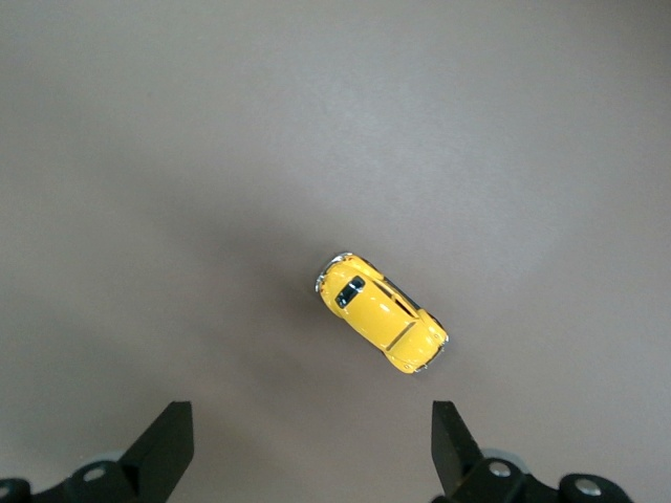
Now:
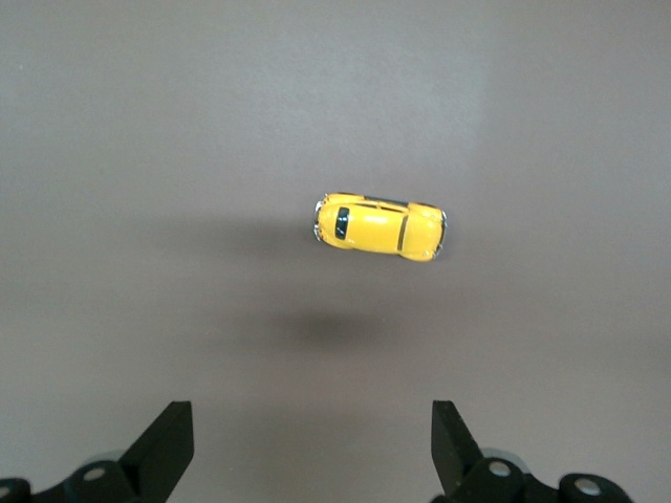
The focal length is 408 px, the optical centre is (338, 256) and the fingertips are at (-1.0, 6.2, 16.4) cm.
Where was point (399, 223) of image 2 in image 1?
[404, 326]
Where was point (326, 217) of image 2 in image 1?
[338, 275]
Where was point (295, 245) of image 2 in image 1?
[291, 283]
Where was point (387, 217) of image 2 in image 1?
[395, 312]
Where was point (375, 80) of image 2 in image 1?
[460, 178]
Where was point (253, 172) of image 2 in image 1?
[295, 187]
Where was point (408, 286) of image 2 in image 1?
[370, 383]
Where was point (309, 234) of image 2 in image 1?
[311, 279]
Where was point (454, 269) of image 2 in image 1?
[423, 393]
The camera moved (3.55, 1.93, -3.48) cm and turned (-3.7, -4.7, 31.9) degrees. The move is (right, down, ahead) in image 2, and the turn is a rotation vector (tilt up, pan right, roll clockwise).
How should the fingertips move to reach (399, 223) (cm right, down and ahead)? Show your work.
In image 1: (404, 326)
Lens distortion: small
With the camera's turn undone = (404, 326) rotated by (3.7, 4.7, -31.9) degrees = (457, 246)
Parallax in x = 457 - 399 = 58 px
Pixels from centre = 457 - 338 = 119 px
Depth = (focal length · move right - pixels from centre · move ahead) / parallax = (408 · 3.55 - 119 · (-3.48)) / 58 = (1448.4 - (-414.12)) / 58 = 1862.52 / 58 = 32.1 cm
Right of the camera = (x - centre x) · depth / focal length = (399 - 338) · 32.1 / 408 = 4.8 cm
Down from the camera = (y - centre y) · depth / focal length = (223 - 256) · 32.1 / 408 = -2.6 cm
Offset = (right, down, depth) - fingertips = (4.8, -2.6, 32.1) - (-1.0, 6.2, 16.4) = (5.8, -8.8, 15.7) cm
Between the fingers? no
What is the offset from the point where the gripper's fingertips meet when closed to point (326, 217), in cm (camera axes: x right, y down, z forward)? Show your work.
In image 1: (338, 275)
Lens distortion: small
With the camera's turn undone = (338, 275) rotated by (3.7, 4.7, -31.9) degrees = (373, 238)
Parallax in x = 373 - 326 = 47 px
Pixels from centre = 373 - 338 = 35 px
Depth = (focal length · move right - pixels from centre · move ahead) / parallax = (408 · 3.55 - 35 · (-3.48)) / 47 = (1448.4 - (-121.8)) / 47 = 1570.2 / 47 = 33.4 cm
Right of the camera = (x - centre x) · depth / focal length = (326 - 338) · 33.4 / 408 = -1.0 cm
Down from the camera = (y - centre y) · depth / focal length = (217 - 256) · 33.4 / 408 = -3.2 cm
Offset = (right, down, depth) - fingertips = (-1.0, -3.2, 33.4) - (-1.0, 6.2, 16.4) = (0.0, -9.4, 17.0) cm
Between the fingers? no
